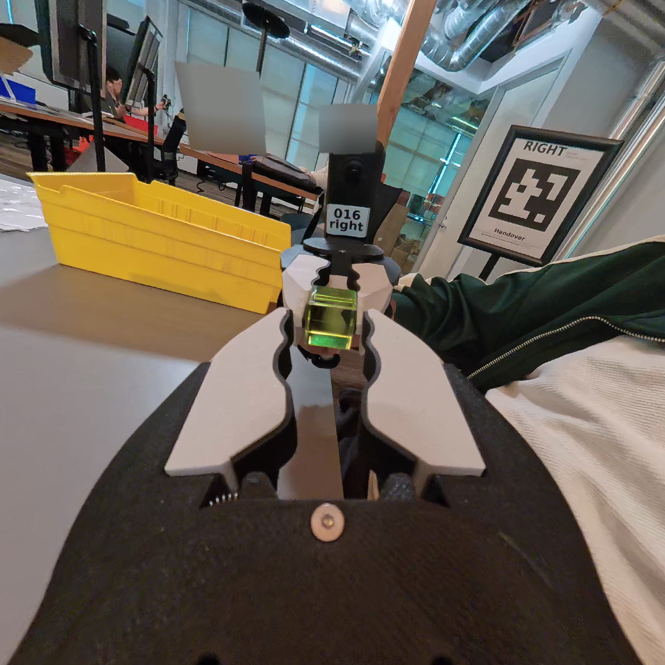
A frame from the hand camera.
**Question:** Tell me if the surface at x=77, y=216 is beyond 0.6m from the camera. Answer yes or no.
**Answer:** No

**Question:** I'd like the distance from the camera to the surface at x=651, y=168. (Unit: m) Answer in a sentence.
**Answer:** As far as I can tell, the surface at x=651, y=168 is 2.04m from the camera.

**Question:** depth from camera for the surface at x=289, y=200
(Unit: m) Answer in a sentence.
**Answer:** The surface at x=289, y=200 appears at a camera distance of 2.44m.

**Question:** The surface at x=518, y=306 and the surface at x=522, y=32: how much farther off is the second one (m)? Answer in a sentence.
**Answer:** The extra depth of the surface at x=522, y=32 over the surface at x=518, y=306 is 2.44m.

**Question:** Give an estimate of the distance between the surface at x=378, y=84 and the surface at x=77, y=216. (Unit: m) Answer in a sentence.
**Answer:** The surface at x=77, y=216 lies at a distance from the surface at x=378, y=84 of about 5.85m.

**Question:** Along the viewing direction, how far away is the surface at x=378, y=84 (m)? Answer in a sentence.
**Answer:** The distance between the lens and the surface at x=378, y=84 is 4.54m.

